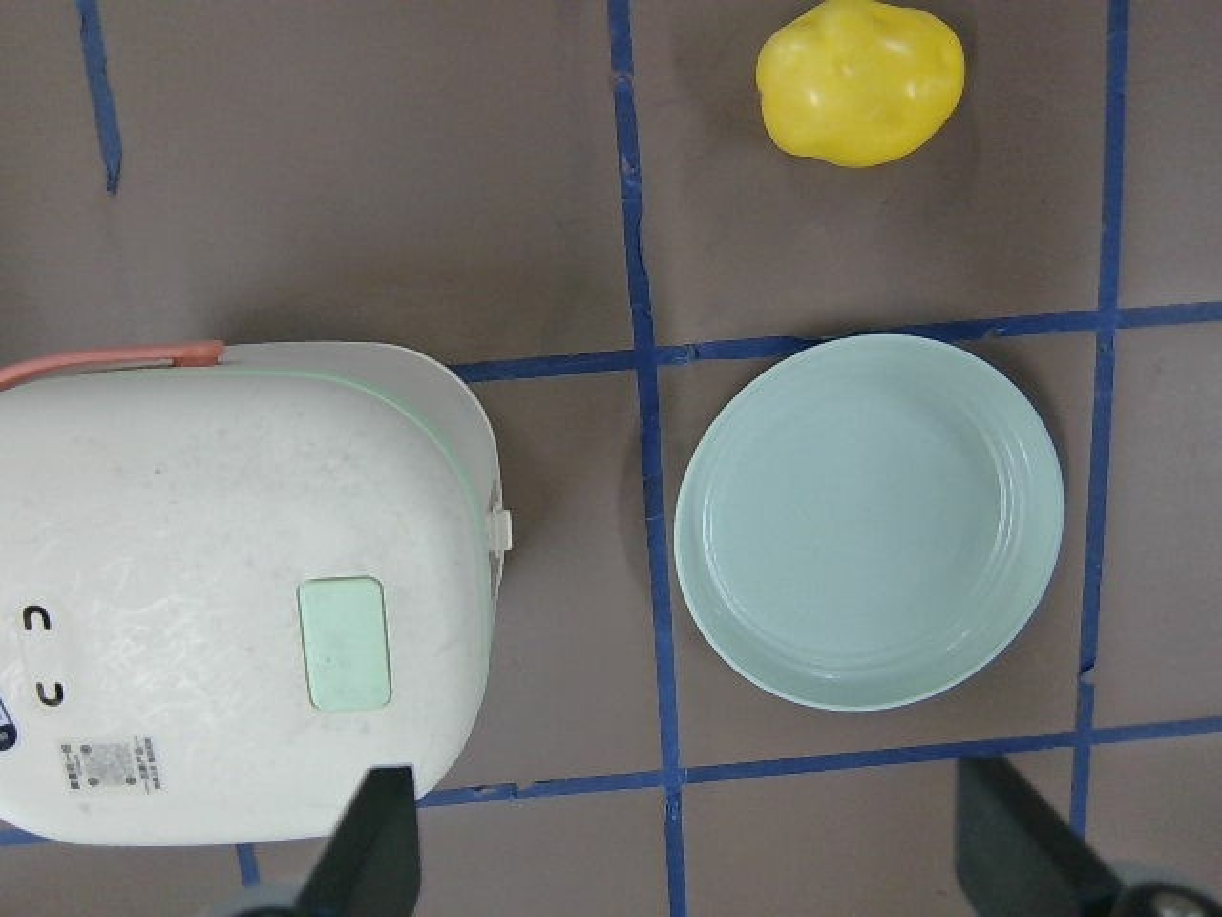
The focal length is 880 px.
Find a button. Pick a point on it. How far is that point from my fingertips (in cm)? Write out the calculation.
Where the fingertips would meet: at (682, 784), depth: about 16.0 cm
Button: at (346, 644), depth: about 28.0 cm
Ahead = object depth - fingertip depth = 28.0 - 16.0 = 12.0 cm
Right of the fingertips: about -9.8 cm
Down from the fingertips: about 0.1 cm
Total distance = sqrt(ahead^2 + right^2 + down^2) = sqrt(12.0^2 + (-9.8)^2 + 0.1^2) = 15.5 cm
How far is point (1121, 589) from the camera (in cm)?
49.0
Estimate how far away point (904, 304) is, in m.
0.449
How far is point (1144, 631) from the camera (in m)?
0.497
